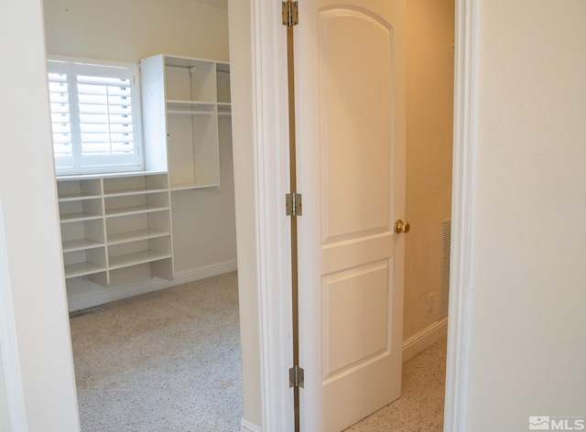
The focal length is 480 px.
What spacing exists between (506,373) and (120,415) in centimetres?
202

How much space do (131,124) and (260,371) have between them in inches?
119

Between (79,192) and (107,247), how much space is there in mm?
517

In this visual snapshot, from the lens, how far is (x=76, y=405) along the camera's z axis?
1.30m

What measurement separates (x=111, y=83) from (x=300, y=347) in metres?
3.15

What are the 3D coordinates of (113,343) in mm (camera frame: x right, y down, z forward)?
(-1287, 913, 3443)

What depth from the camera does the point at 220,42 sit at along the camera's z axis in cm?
499

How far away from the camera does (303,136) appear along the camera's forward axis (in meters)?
1.98

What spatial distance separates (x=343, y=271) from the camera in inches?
87.3

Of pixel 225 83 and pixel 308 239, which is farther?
pixel 225 83

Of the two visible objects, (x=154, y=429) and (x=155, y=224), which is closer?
(x=154, y=429)

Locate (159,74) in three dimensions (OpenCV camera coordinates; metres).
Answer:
(-1.16, -1.23, 4.19)

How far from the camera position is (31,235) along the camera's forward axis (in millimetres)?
1171

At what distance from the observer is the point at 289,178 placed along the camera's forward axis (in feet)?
6.63

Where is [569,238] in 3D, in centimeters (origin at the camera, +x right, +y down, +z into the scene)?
(66, 5, 114)

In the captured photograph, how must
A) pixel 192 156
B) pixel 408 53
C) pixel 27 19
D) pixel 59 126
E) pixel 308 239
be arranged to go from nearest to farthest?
pixel 27 19 → pixel 308 239 → pixel 408 53 → pixel 59 126 → pixel 192 156

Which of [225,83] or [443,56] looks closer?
[443,56]

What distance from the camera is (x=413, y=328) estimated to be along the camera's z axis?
3111 mm

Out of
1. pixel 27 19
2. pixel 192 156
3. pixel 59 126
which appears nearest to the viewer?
pixel 27 19

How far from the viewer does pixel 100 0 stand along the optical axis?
411cm

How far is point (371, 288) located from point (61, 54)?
321cm

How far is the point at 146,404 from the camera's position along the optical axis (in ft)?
8.61

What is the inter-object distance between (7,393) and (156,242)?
130 inches
